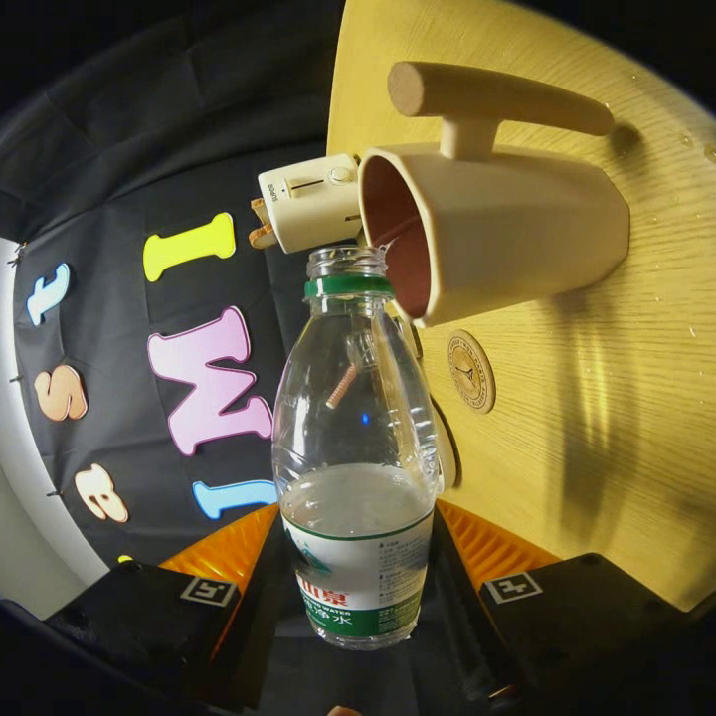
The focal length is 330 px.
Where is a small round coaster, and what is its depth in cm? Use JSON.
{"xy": [467, 359], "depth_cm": 33.3}
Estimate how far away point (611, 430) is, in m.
0.162
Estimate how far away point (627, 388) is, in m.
0.141
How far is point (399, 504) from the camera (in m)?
0.097
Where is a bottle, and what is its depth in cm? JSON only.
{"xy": [352, 444], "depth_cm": 9.8}
